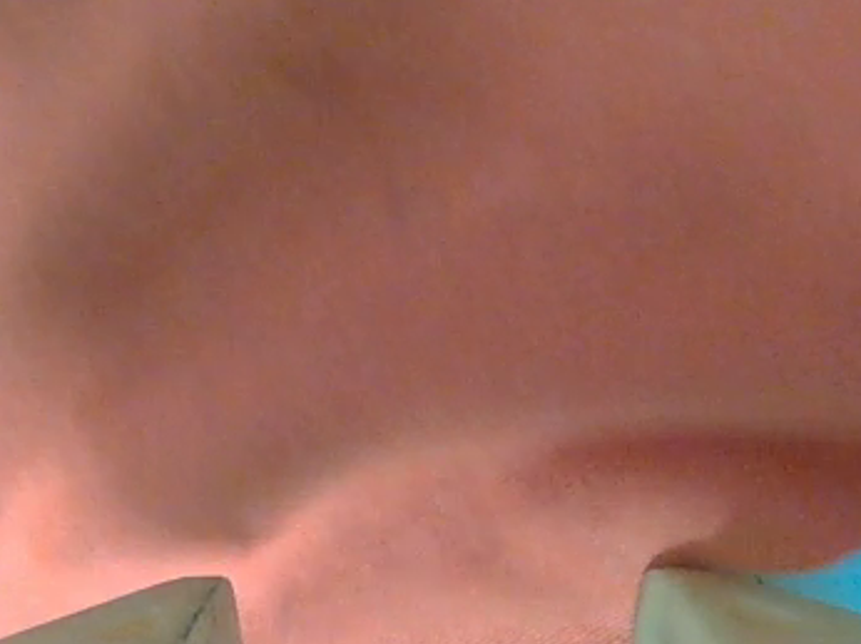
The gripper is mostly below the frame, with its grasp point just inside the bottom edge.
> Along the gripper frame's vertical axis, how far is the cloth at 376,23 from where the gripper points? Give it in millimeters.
up: 53
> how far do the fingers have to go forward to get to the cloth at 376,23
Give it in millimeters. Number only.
17
